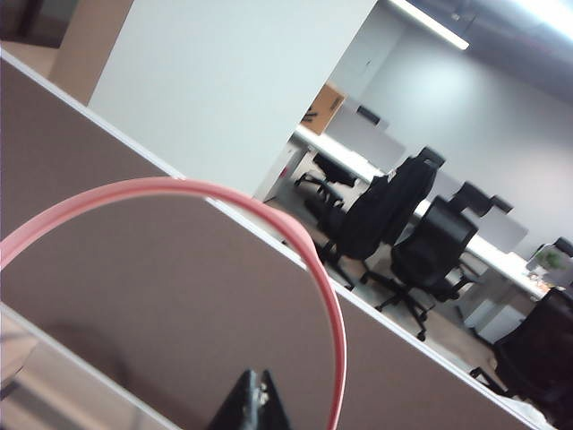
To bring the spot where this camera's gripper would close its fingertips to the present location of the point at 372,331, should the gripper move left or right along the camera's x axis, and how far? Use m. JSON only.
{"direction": "right", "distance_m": 0.102}

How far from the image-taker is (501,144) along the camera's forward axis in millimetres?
4932

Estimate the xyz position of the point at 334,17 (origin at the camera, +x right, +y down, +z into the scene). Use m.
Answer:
(0.203, -0.932, 1.943)

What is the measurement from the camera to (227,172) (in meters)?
2.134

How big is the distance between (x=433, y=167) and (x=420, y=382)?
225.0 centimetres

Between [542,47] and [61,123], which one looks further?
[542,47]

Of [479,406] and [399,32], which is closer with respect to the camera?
[479,406]

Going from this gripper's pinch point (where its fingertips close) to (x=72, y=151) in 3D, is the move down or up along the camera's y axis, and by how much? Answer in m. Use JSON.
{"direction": "up", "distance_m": 0.110}

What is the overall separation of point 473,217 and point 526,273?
117.7 cm

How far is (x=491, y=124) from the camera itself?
493.5 centimetres

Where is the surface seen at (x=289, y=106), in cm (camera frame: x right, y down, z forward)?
(-1.1, -55.2, 208.8)

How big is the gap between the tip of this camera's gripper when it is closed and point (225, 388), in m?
0.481

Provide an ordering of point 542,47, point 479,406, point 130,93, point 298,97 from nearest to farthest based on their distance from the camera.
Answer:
1. point 479,406
2. point 130,93
3. point 298,97
4. point 542,47

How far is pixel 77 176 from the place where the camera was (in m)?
0.487

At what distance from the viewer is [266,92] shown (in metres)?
1.991

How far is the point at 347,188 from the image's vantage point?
389.2 centimetres

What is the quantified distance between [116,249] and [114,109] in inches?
55.19

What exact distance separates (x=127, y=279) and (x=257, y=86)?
1.596 m

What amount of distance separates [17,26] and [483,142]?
4.884 metres

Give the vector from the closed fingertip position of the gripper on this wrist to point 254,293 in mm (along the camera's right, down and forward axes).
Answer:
(-35, 57, 388)

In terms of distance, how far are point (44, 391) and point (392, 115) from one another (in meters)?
5.245

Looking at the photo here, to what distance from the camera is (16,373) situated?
540mm

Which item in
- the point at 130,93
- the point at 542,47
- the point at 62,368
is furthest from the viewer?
the point at 542,47

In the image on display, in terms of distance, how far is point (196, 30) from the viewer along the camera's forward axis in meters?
1.707

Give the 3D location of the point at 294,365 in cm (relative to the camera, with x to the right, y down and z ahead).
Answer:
(0.3, 18.5, 50.0)

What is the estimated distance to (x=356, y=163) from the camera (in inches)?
135.76

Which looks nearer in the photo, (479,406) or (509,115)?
(479,406)
